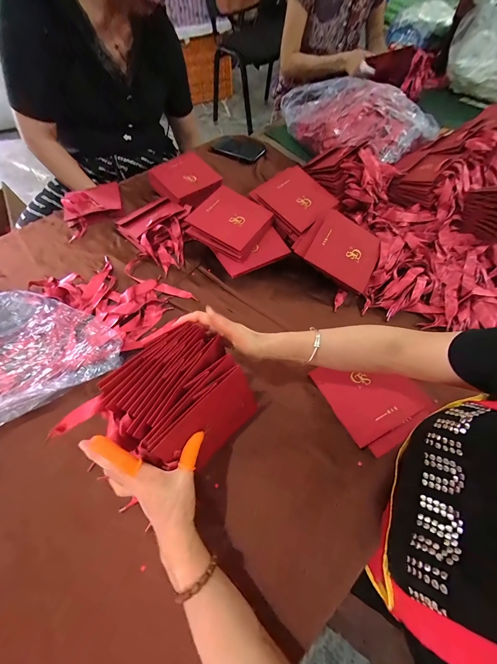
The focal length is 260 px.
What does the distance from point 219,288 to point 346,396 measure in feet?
1.089

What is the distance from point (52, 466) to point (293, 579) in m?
0.400

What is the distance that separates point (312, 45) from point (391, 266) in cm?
107.2

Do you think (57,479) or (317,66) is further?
(317,66)

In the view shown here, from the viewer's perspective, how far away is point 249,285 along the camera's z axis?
565 millimetres

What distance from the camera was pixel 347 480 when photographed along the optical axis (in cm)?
40.6

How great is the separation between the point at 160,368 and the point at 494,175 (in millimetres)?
914

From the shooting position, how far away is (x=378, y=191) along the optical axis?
2.110 feet

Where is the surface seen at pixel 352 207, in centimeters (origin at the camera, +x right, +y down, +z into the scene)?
(26.7, -31.7, 66.7)

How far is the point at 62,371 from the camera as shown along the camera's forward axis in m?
0.431

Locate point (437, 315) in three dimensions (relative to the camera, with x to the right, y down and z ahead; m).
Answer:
(0.381, -0.034, 0.525)

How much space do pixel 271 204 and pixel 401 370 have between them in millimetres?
438

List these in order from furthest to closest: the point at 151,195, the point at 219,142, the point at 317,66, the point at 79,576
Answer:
the point at 317,66
the point at 219,142
the point at 151,195
the point at 79,576

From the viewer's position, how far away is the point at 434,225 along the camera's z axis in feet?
1.959

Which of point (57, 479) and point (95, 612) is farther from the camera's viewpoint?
point (57, 479)

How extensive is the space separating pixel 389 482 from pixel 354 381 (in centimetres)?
15.5

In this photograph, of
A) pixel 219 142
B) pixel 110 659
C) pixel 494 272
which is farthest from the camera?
pixel 219 142

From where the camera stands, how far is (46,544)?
1.176ft

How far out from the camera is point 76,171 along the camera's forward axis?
0.755 meters

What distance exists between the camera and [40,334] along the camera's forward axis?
0.460m

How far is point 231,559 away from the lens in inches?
13.14

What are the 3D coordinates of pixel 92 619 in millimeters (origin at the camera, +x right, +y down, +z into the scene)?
(-195, 360, 326)
